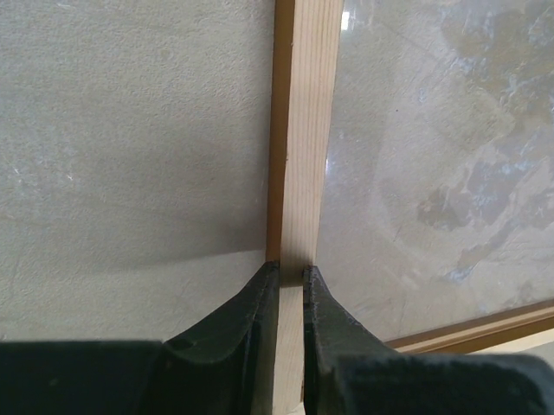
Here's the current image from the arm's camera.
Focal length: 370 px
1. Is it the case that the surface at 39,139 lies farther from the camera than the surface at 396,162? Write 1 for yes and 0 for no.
0
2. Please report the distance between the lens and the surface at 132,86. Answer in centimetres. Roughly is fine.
12 cm.
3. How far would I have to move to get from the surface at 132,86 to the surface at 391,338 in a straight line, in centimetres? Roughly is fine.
19 cm.
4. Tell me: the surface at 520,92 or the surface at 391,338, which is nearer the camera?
The surface at 520,92.
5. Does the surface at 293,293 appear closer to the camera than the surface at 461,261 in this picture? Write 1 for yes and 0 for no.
1
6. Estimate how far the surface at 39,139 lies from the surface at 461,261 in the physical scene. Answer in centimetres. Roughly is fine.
20 cm.
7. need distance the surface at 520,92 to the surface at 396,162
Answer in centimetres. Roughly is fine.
7 cm.
